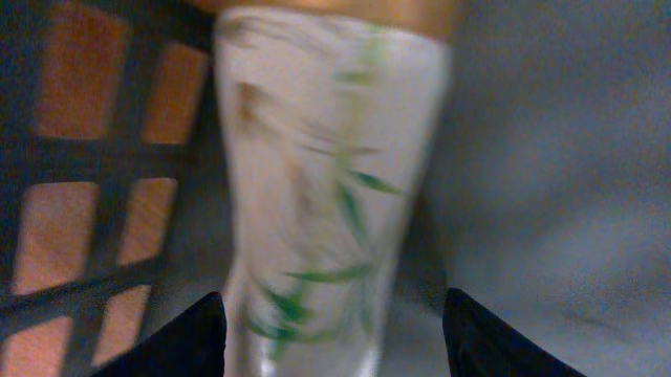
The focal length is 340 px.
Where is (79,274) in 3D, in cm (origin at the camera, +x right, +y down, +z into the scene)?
(-6.7, 2.2, 8.7)

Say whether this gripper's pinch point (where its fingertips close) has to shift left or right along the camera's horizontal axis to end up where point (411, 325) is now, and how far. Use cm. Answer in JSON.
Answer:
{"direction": "right", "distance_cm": 2.4}

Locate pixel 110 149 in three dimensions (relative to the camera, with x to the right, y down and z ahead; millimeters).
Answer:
(-55, -10, 82)

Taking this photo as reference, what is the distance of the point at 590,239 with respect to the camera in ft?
0.29

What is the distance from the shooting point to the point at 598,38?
0.269 ft

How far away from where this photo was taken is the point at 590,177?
86 mm

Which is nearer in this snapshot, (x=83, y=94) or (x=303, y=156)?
(x=83, y=94)

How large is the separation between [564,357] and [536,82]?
0.08 meters

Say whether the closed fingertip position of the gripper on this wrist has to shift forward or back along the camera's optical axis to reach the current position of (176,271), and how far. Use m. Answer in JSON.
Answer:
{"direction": "forward", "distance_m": 0.020}

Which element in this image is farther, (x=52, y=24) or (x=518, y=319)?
(x=518, y=319)

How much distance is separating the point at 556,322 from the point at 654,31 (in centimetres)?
7.6

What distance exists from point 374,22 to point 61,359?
124 millimetres

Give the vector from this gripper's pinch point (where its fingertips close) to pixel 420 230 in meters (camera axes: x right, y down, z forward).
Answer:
(0.026, -0.022, 0.004)

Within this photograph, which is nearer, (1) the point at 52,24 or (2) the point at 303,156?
(1) the point at 52,24

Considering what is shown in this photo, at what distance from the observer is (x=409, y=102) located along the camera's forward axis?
0.09 metres

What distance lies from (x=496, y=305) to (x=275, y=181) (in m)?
0.07

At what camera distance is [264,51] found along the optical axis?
9.3 centimetres

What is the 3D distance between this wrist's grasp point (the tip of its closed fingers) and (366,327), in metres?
0.02

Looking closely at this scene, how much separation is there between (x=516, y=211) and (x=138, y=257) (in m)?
0.11

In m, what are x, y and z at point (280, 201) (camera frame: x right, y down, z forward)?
(-0.016, 0.004, 0.100)

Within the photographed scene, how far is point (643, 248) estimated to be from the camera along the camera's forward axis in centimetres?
8.5

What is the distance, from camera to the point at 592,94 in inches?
3.30

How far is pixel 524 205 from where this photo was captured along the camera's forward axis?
0.300 feet

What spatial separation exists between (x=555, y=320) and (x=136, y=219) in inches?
4.76

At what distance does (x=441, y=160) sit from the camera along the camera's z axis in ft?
0.31
